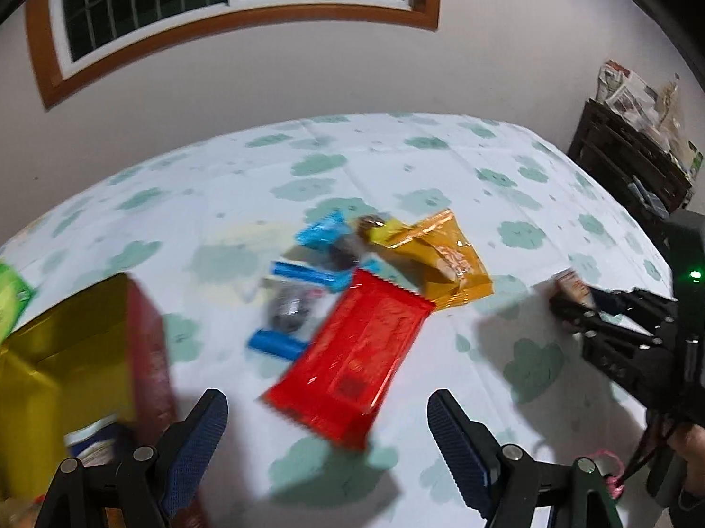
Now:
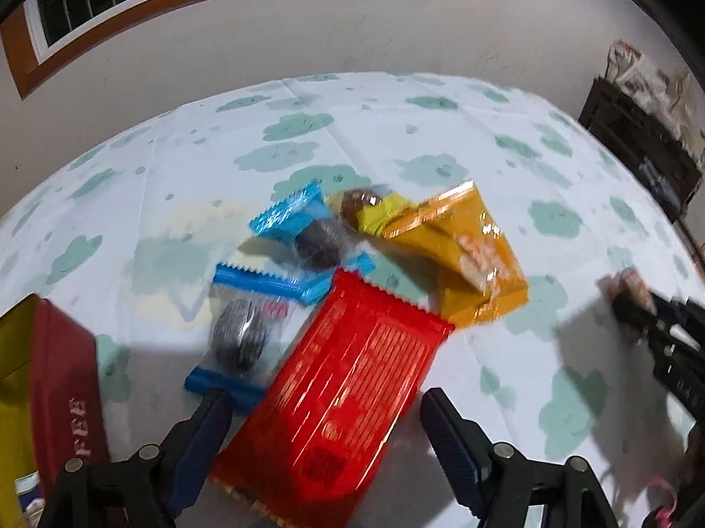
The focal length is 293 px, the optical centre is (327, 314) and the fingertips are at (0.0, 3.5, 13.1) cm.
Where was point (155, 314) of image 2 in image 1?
[218, 298]
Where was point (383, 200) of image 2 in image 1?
[386, 223]
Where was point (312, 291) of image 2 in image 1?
[339, 282]
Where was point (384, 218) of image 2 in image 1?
[387, 235]
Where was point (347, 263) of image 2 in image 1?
[362, 265]
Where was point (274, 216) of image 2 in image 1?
[311, 232]
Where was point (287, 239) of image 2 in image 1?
[322, 247]
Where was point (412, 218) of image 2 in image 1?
[406, 235]
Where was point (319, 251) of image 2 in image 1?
[343, 256]
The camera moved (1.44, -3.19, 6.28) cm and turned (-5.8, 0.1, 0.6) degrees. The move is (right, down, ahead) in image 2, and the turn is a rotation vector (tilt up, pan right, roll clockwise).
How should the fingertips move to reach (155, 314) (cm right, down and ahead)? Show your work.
Same point in image 1: (218, 298)
Lens distortion: too large to triangulate
Depth ≈ 14.3 cm
Right of the camera ≈ -9.6 cm
Down from the camera ≈ 0.0 cm
From the fingertips = (right, down, depth) - fingertips = (-9.6, 0.0, 14.3) - (0.0, 3.5, 13.1) = (-9.6, -3.5, 1.2) cm
Between the fingers? no
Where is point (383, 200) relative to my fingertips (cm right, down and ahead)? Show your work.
Same point in image 1: (386, 223)
Lens distortion: small
With the camera's turn undone = (386, 223) rotated by (5.8, -0.1, -0.6) degrees = (387, 189)
Shift in y = 189 - 200 = -11 px
Pixels from centre = 189 - 314 = -125 px
Depth = (focal length * move down - pixels from centre * move ahead) / shift = (293 * (-3.19) - (-125) * 6.28) / (-11) = (-934.67 - (-785)) / (-11) = -149.67 / (-11) = 13.6 cm
Right of the camera ≈ 2.8 cm
Down from the camera ≈ -5.7 cm
From the fingertips = (right, down, depth) - fingertips = (2.8, -5.7, 13.6) - (0.0, 3.5, 13.1) = (2.8, -9.2, 0.5) cm
Between the fingers? no
